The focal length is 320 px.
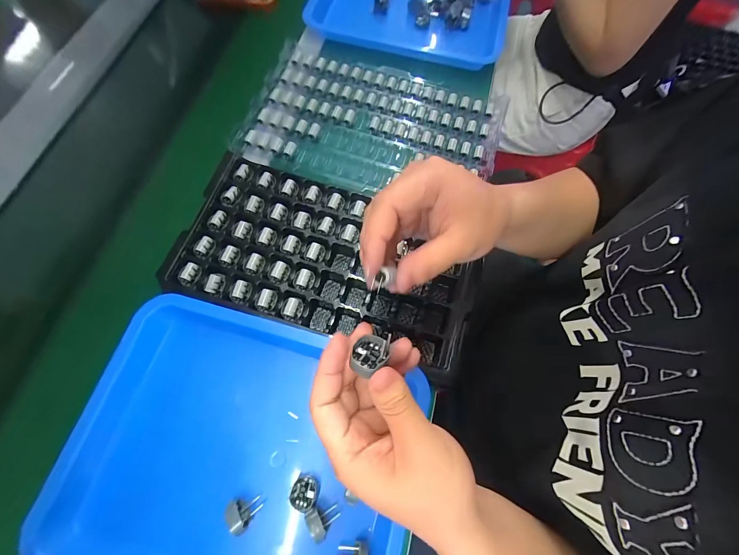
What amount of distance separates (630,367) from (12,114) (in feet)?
6.628

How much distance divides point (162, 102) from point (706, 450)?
5.953 ft

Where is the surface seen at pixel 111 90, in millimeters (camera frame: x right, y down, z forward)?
(-1060, -767, 1309)

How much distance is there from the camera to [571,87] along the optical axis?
2.165 ft

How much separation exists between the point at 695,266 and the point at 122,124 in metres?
1.941

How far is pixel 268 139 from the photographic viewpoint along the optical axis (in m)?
0.455

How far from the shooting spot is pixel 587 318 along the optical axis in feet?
0.843

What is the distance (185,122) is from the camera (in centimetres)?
146.5

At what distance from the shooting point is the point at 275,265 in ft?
1.279

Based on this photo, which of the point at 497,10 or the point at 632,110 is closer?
the point at 497,10

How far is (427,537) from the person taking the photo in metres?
0.197

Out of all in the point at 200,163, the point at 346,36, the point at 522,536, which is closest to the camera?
the point at 522,536

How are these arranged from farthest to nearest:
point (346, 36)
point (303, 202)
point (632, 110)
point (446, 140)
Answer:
1. point (632, 110)
2. point (346, 36)
3. point (446, 140)
4. point (303, 202)

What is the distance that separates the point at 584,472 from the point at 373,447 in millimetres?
152

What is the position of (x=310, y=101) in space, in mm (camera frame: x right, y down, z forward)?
(-90, -268, 484)

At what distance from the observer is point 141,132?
1496 millimetres

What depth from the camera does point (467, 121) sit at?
48.1cm

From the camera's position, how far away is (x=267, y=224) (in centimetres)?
40.3

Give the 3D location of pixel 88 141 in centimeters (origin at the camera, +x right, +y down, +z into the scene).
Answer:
(-129.0, -62.4, 146.6)

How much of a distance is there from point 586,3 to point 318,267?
0.913m

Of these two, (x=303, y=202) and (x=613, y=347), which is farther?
(x=303, y=202)

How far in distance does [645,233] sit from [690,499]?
0.176 m

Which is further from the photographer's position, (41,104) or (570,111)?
(41,104)
